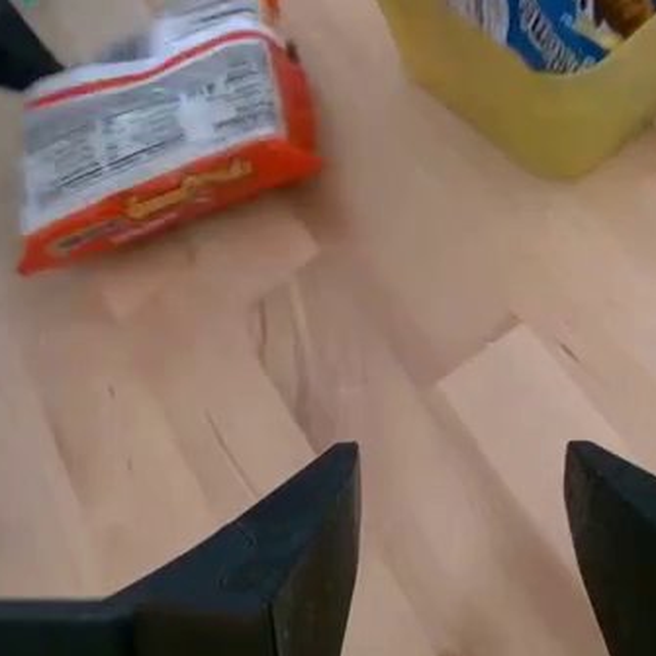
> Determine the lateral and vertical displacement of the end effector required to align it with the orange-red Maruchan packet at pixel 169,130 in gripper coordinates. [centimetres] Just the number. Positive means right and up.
-11.0, 5.2
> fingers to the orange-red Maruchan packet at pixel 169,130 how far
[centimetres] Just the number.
21.7
